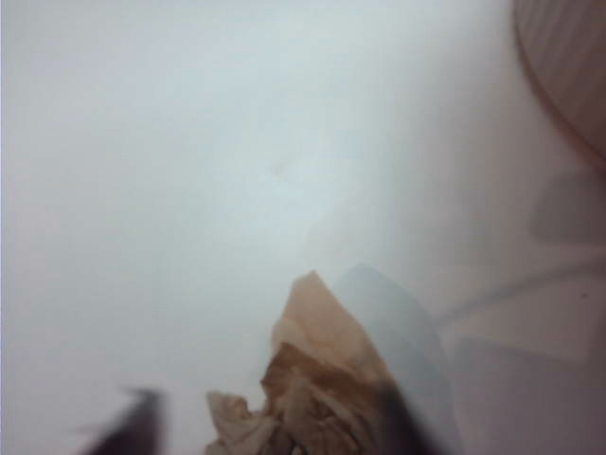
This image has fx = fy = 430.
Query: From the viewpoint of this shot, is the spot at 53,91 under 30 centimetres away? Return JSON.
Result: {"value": true}
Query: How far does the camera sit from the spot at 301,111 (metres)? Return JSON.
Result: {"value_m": 0.176}
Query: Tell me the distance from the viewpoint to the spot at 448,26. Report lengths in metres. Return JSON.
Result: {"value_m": 0.187}
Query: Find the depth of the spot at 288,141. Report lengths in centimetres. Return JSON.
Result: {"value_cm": 17.1}
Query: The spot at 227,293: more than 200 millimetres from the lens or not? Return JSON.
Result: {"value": false}
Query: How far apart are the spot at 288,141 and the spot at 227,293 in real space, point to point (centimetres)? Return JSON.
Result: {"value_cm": 6.4}
